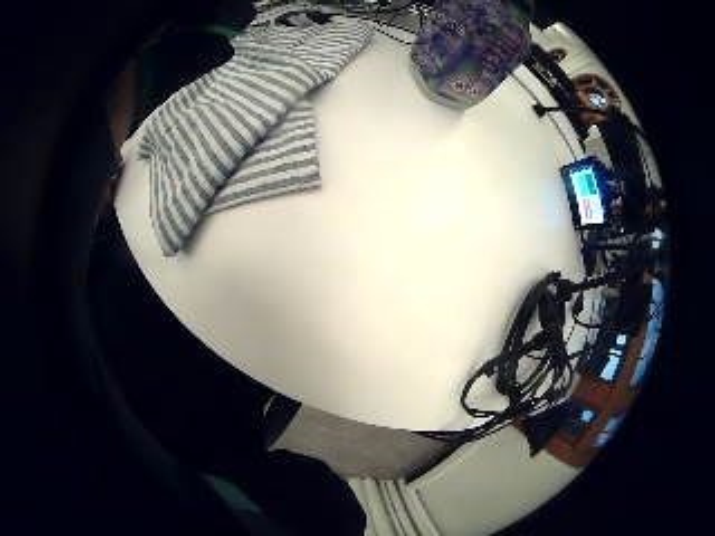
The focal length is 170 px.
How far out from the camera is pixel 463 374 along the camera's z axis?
0.398 feet

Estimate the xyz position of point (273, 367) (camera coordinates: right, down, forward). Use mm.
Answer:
(-65, 80, 100)

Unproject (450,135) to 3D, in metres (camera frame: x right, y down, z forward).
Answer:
(0.083, -0.117, 0.125)

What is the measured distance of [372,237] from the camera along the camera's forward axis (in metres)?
0.114

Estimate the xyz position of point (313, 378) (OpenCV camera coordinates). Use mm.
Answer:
(-36, 89, 105)

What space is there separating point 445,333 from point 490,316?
5.2 cm

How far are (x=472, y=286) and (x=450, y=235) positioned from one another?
0.158 feet

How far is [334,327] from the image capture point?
0.356 ft

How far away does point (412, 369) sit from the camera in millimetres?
114

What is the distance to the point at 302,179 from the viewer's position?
106mm

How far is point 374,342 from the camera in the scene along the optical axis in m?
0.112

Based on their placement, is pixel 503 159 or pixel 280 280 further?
pixel 503 159

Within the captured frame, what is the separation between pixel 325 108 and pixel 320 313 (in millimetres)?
164

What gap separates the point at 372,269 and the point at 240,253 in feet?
0.307

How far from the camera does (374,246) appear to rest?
11.4cm

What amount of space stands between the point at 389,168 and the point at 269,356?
0.164 meters

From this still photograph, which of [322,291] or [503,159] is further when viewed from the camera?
[503,159]

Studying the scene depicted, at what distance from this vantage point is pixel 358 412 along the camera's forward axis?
0.109 metres

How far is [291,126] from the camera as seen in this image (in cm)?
10.6
